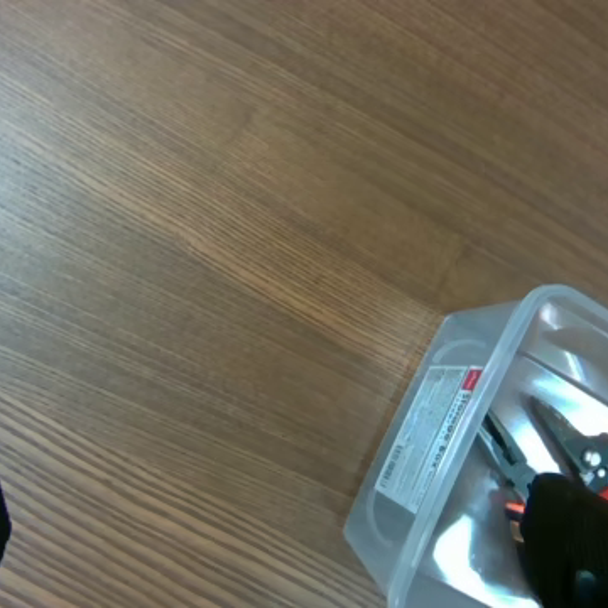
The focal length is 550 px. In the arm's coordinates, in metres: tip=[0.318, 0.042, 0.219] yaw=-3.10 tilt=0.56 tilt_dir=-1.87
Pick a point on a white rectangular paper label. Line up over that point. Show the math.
White rectangular paper label: pixel (450, 380)
Going straight down, the gripper lands at: (185, 387)
Offset right in the image ~ 0.137 m
Offset up in the image ~ 0.008 m
Image right, in the arm's axes = (cos(yaw), sin(yaw)) = (cos(-3.10), sin(-3.10)) = (-0.999, -0.042)
Image up, in the arm's axes = (-sin(yaw), cos(yaw)) = (0.042, -0.999)
Move = offset right * image right + offset up * image up = 0.137 * (-0.999, -0.042) + 0.008 * (0.042, -0.999) = (-0.137, -0.014) m
New position = tip + move = (0.318, 0.042) + (-0.137, -0.014) = (0.181, 0.028) m
Distance to move = sqrt((-0.137)**2 + (-0.014)**2) = 0.138 m
Lined up to begin with (within 0.02 m)? 0.138 >= 0.02, so no
